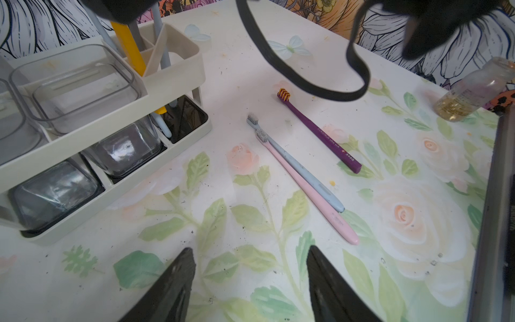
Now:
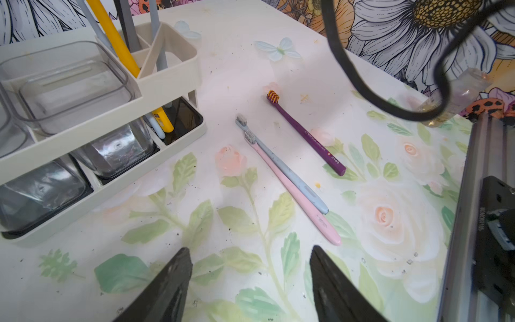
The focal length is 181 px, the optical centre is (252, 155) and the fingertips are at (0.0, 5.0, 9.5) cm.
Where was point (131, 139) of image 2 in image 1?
[139, 138]
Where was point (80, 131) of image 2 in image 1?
[89, 130]
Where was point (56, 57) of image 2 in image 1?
[66, 61]
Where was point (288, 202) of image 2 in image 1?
[302, 200]
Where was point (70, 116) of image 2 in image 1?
[80, 116]
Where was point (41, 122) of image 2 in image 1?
[54, 122]
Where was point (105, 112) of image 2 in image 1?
[111, 112]
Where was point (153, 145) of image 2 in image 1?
[160, 144]
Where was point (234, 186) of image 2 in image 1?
[247, 184]
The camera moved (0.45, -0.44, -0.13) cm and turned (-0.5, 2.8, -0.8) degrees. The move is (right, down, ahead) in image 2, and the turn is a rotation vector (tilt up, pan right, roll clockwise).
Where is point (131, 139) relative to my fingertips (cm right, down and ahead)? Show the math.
Match in image 1: (139, 138)
Lens distortion: small
Without the rotation = (139, 138) rotated by (0.5, -2.8, 0.8) degrees = (126, 134)
Disparity in x = 126 − 131 = -5 px, too small to triangulate
Depth ≈ 21.6 cm
Right of the camera = (x − centre x) × depth / focal length = (131 − 252) × 21.6 / 181 = -14.4 cm
Down from the camera = (y − centre y) × depth / focal length = (139 − 155) × 21.6 / 181 = -1.9 cm
From the fingertips = (right, down, depth) − fingertips = (-14.4, -1.9, 21.6) − (0.0, 5.0, 9.5) = (-14.4, -6.9, 12.1) cm
Between the fingers? no
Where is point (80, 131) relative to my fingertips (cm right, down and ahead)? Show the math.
Match in image 1: (89, 130)
Lens distortion: small
Without the rotation = (89, 130) rotated by (0.5, -2.8, 0.8) degrees = (72, 125)
Disparity in x = 72 − 80 = -8 px, too small to triangulate
Depth ≈ 14.7 cm
Right of the camera = (x − centre x) × depth / focal length = (80 − 252) × 14.7 / 181 = -14.0 cm
Down from the camera = (y − centre y) × depth / focal length = (131 − 155) × 14.7 / 181 = -1.9 cm
From the fingertips = (right, down, depth) − fingertips = (-14.0, -1.9, 14.7) − (0.0, 5.0, 9.5) = (-14.0, -6.9, 5.2) cm
Between the fingers? no
